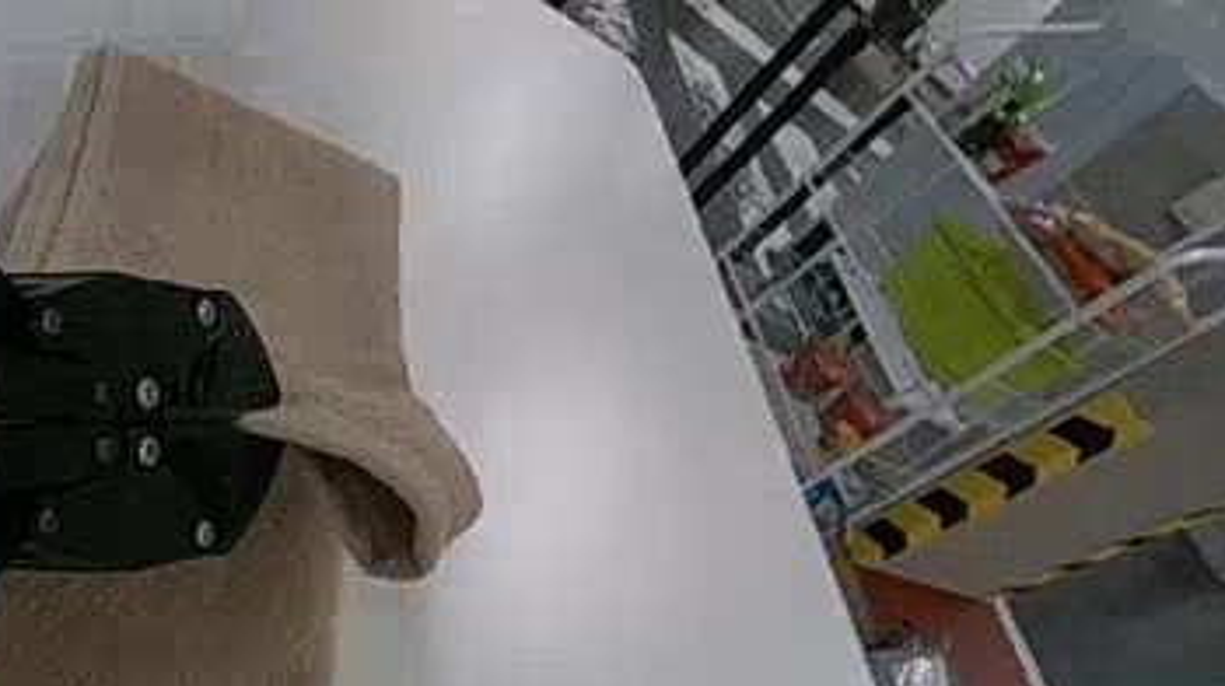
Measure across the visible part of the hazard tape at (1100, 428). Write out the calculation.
True size ≈ 79.7 cm
Edge pixels: (853, 552), (1131, 413)
Apparent size = √((1131 − 853)² + (552 − 413)²) = 311 px
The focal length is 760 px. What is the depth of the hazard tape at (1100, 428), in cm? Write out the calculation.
Depth = focal length × true size ÷ apparent size = 760 × 79.7 ÷ 311 = 194.8 cm
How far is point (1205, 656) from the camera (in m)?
3.830
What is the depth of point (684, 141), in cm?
358.6
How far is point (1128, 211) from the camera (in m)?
1.906
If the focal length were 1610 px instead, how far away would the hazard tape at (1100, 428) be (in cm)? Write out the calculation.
Depth = focal length × true size ÷ apparent size = 1610 × 79.7 ÷ 311 = 412.6 cm
